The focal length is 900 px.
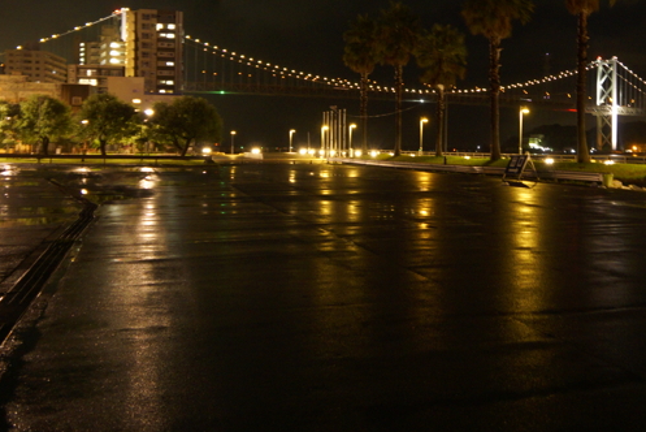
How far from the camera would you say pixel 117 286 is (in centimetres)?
1116

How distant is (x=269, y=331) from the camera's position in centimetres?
837

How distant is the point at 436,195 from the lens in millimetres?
30588

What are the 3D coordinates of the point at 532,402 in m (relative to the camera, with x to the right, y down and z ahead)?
(1.34, 1.19, 5.75)

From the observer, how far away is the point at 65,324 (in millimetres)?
8869

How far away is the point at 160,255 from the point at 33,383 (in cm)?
762

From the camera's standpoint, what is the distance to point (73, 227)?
19401mm

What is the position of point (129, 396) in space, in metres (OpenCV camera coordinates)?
(-1.24, 1.17, 6.26)

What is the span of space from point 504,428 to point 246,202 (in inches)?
896

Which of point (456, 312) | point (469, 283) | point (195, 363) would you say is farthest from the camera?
point (469, 283)

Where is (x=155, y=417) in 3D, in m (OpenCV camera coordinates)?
(-0.99, 1.20, 5.75)

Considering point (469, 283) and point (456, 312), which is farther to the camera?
point (469, 283)

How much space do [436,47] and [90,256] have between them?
198 ft

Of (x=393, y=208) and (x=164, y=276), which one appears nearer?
(x=164, y=276)

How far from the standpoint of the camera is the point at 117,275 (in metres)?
12.2

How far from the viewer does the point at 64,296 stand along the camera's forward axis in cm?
1057

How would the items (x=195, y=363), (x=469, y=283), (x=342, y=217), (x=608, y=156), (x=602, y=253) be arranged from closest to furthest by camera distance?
1. (x=195, y=363)
2. (x=469, y=283)
3. (x=602, y=253)
4. (x=342, y=217)
5. (x=608, y=156)

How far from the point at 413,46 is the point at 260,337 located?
68084 mm

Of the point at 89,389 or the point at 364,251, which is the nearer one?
the point at 89,389

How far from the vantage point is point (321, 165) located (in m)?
79.4

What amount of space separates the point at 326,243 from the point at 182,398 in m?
9.74

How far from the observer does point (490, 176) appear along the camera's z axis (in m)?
49.0

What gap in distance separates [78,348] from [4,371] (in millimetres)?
815
